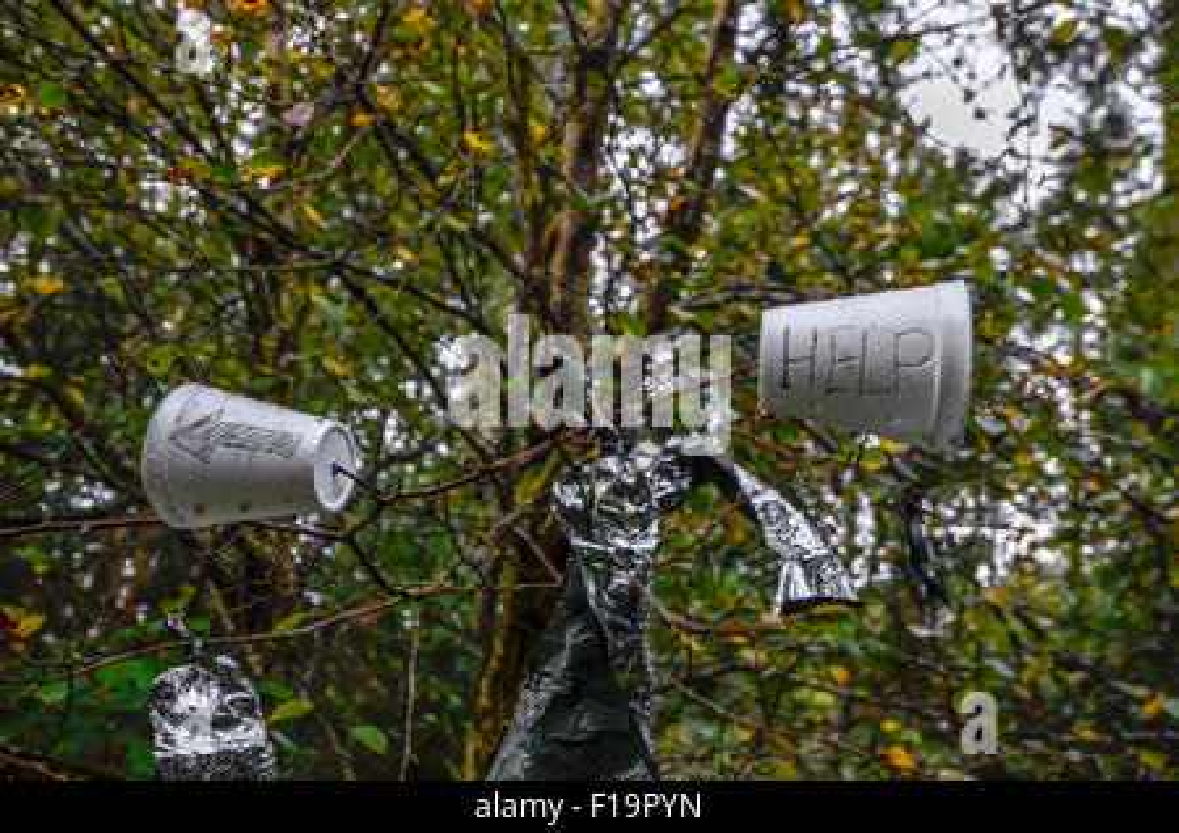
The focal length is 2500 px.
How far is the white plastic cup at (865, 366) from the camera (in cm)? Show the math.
Edges: (758, 366), (973, 366)
Physical size ≈ 10.0 cm
Size in pixels = 973 − 758 = 215 px
Distance from the camera = focal length × physical size ÷ size in pixels = 2500 × 10.0 ÷ 215 = 116.3 cm
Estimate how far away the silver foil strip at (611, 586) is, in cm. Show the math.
Edges: (488, 777), (850, 577)
Physical size ≈ 20.9 cm
Size in pixels = √((850 − 488)² + (777 − 577)²) = 414 px
Distance from the camera = focal length × physical size ÷ size in pixels = 2500 × 20.9 ÷ 414 = 126.2 cm
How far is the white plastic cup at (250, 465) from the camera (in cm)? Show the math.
Edges: (141, 458), (359, 460)
Physical size ≈ 10.1 cm
Size in pixels = √((359 − 141)² + (460 − 458)²) = 218 px
Distance from the camera = focal length × physical size ÷ size in pixels = 2500 × 10.1 ÷ 218 = 115.8 cm
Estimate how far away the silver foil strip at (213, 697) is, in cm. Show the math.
Edges: (171, 615), (171, 780)
Physical size ≈ 8.0 cm
Size in pixels = 780 − 615 = 165 px
Distance from the camera = focal length × physical size ÷ size in pixels = 2500 × 8.0 ÷ 165 = 121.2 cm
